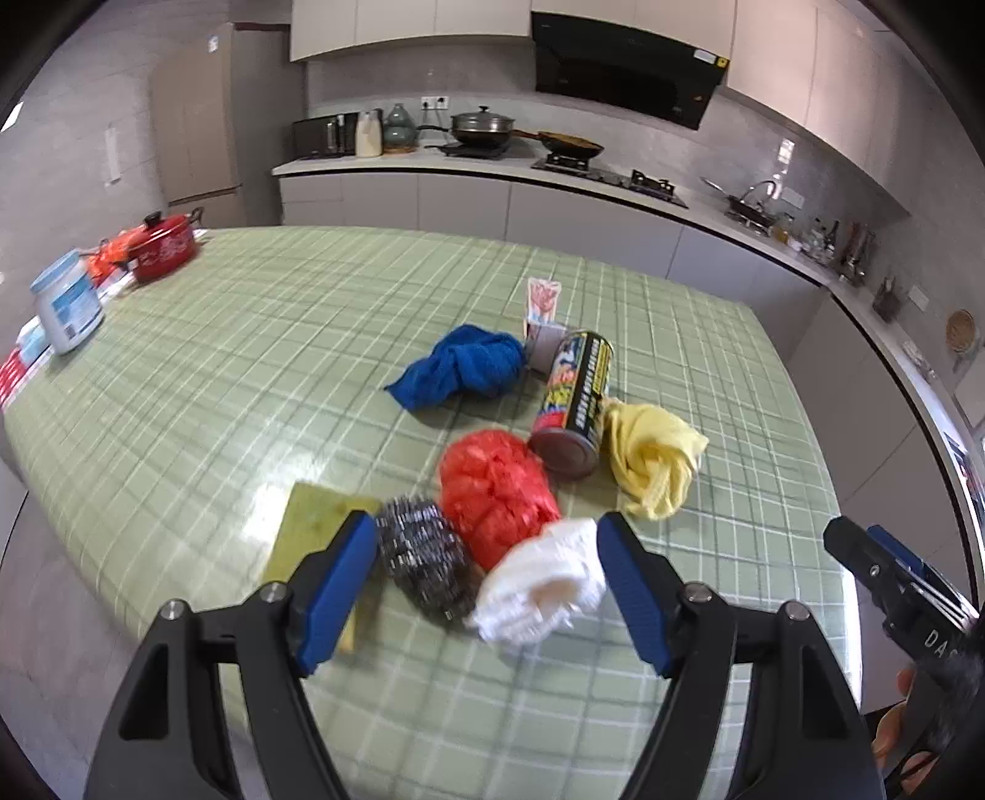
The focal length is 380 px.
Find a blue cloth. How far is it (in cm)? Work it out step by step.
Location: (462, 367)
Edges: (397, 378), (525, 350)
Span in the image = √((525 - 397)² + (378 - 350)²) = 131 px
Actual span ≈ 10.8 cm
Depth = focal length · actual span / span in the image = 380 · 10.8 / 131 = 31.3 cm
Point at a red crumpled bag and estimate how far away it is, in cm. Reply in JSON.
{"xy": [496, 493], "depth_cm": 21.2}
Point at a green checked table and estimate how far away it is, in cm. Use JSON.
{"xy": [247, 345], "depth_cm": 34.8}
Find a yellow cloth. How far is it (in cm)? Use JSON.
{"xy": [656, 462], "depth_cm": 23.3}
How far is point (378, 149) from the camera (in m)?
1.49
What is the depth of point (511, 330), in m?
0.39
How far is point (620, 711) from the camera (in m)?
0.16
